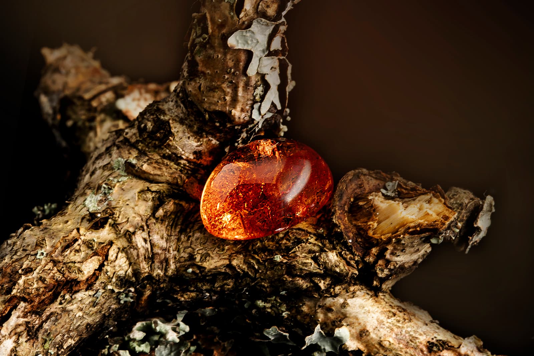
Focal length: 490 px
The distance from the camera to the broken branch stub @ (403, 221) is 81 mm.
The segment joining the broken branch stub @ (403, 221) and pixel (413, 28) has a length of 32 mm.
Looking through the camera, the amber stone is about 78 mm away.
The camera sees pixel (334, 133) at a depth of 92 mm.
